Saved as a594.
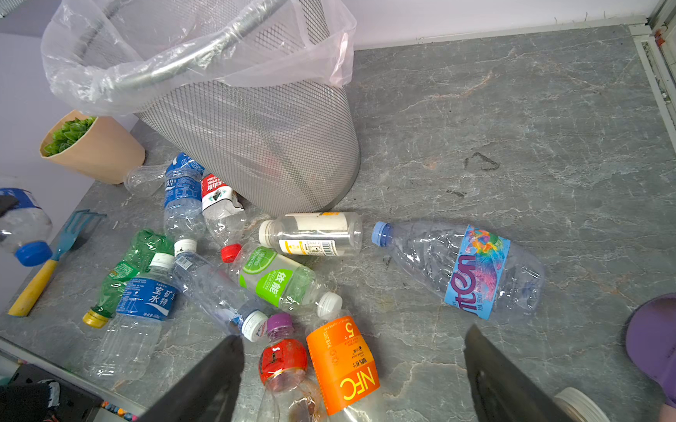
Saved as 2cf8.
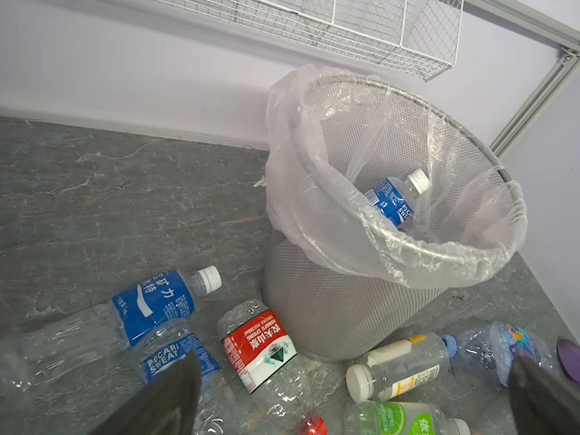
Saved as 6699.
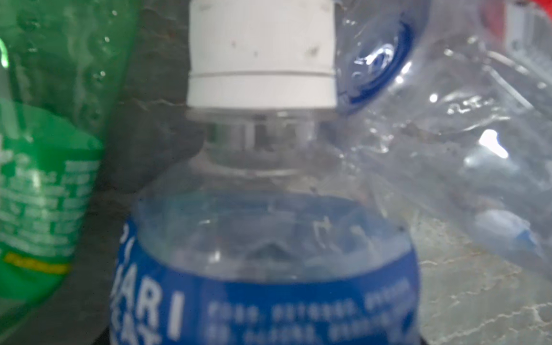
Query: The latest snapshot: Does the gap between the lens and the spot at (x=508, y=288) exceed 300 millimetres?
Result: nope
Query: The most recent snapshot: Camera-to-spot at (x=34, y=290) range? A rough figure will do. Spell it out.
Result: sixty-three millimetres
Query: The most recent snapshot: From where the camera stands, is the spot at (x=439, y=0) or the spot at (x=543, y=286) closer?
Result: the spot at (x=439, y=0)
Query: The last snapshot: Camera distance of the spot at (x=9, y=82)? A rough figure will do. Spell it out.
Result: fifty-seven millimetres
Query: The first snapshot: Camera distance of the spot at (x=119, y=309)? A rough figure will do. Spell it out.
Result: three hundred ninety-nine millimetres
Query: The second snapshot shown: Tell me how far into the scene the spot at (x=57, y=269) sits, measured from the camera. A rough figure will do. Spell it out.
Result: four hundred forty-eight millimetres
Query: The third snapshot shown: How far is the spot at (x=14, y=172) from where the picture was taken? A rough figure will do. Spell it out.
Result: fifty-nine millimetres
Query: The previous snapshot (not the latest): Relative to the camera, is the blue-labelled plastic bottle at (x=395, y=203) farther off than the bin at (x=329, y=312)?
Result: yep
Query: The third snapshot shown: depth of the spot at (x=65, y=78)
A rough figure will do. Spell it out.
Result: sixty-one millimetres
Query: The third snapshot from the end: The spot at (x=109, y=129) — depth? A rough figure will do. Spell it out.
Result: five hundred seventy-two millimetres
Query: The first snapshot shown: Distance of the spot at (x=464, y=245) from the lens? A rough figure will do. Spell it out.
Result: two hundred ninety-seven millimetres
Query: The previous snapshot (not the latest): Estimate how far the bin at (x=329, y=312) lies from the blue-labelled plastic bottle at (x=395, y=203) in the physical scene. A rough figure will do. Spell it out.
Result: one hundred sixty-eight millimetres
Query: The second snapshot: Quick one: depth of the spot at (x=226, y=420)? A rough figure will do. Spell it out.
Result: three hundred thirty-three millimetres
